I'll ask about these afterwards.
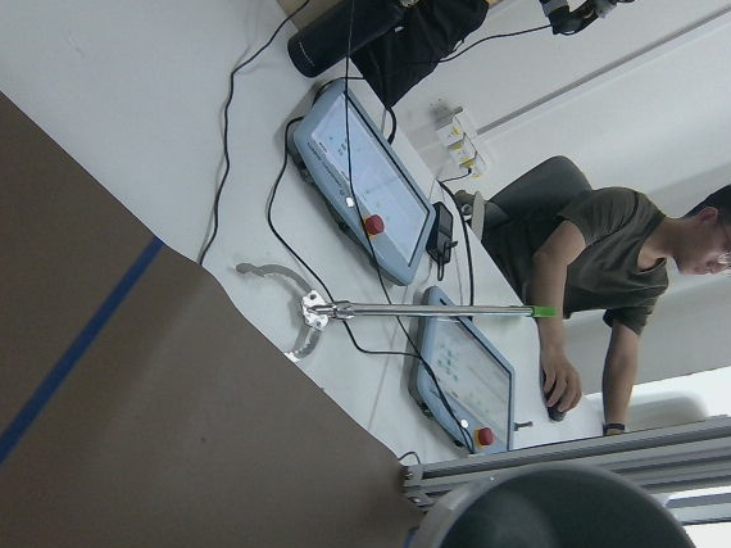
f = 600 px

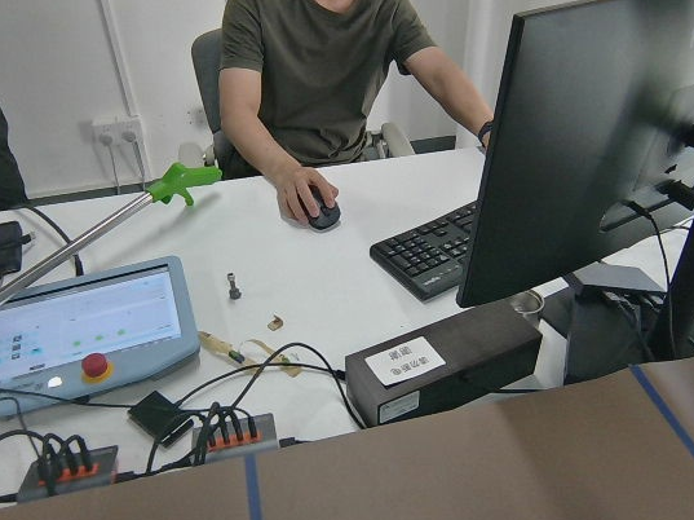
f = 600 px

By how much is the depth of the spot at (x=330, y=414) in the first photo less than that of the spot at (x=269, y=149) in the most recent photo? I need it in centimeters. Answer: 57.1 cm.
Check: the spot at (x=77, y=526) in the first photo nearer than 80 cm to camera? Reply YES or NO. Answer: YES.
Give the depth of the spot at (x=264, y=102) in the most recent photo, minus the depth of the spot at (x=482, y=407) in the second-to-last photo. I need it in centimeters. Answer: 37.9 cm.
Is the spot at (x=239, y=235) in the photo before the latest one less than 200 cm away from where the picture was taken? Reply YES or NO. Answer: YES.
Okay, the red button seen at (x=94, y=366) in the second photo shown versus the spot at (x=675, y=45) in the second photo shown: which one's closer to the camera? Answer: The spot at (x=675, y=45) in the second photo shown.
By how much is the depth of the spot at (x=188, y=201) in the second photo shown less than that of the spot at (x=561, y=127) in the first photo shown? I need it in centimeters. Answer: 133.9 cm.
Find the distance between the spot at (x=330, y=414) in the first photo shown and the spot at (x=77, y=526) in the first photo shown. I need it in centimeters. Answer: About 25.7 cm.
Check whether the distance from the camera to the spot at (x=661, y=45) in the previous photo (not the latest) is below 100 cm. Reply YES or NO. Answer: NO.
